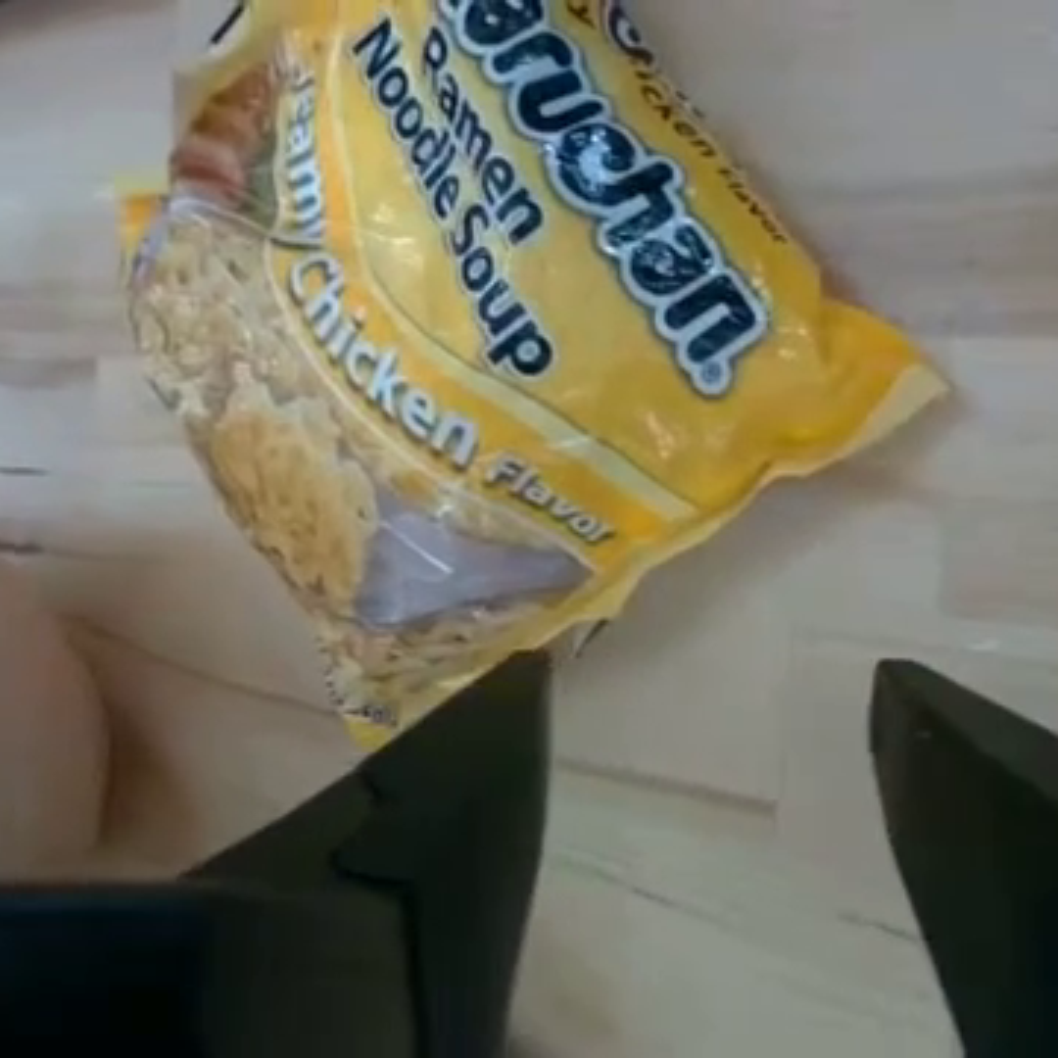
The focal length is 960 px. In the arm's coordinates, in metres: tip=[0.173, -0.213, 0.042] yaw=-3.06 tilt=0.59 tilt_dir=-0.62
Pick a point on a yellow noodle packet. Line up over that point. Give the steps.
Yellow noodle packet: pixel (498, 339)
Going straight down, the gripper lands at: (843, 647)
Error right in the image ≈ -0.037 m
Error up in the image ≈ 0.047 m
Image right, in the arm's axes = (cos(yaw), sin(yaw)) = (cos(-3.06), sin(-3.06)) = (-0.997, -0.082)
Image up, in the arm's axes = (-sin(yaw), cos(yaw)) = (0.082, -0.997)
Move = error right · image right + error up · image up = -0.037 · (-0.997, -0.082) + 0.047 · (0.082, -0.997) = (0.041, -0.044) m
New position = tip + move = (0.173, -0.213) + (0.041, -0.044) = (0.214, -0.257) m
Distance to move = √(0.041² + (-0.044)²) = 0.060 m
Lined up before moving (within 0.02 m)? 0.060 ≥ 0.02, so no
